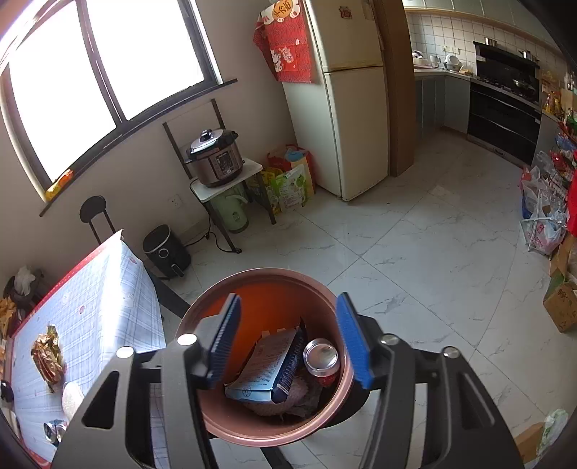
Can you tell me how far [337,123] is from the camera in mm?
1038

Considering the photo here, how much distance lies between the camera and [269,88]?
4.182 feet

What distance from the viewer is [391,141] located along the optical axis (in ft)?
4.434

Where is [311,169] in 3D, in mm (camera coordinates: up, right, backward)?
(503, 175, -1521)

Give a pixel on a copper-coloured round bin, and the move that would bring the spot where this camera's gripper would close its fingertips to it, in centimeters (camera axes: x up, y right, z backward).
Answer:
(216, 425), offset (-19.2, -8.9, -6.3)

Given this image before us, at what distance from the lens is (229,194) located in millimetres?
1321

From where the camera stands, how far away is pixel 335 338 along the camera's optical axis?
1.011 ft

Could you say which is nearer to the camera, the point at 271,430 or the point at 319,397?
the point at 271,430

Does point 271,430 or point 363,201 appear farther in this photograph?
point 363,201

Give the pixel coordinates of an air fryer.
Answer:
(166, 250)

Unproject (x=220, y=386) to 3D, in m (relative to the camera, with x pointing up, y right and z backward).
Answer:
(-0.250, -0.113, -0.309)

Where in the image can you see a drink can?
(322,356)

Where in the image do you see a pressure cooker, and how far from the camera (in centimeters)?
(216,158), 101.0 centimeters

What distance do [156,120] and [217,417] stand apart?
1418 mm

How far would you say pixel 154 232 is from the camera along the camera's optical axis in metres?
1.331

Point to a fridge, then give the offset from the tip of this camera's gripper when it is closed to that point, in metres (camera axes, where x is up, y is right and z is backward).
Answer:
[346, 97], offset (0.786, 0.308, -0.834)

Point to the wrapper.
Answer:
(47,355)

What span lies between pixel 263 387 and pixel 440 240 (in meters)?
1.236

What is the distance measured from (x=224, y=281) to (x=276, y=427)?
0.249 m

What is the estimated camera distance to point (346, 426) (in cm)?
60.7

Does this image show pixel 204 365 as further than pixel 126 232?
No

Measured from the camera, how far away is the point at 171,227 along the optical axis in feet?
4.762

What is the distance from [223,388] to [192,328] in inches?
4.90
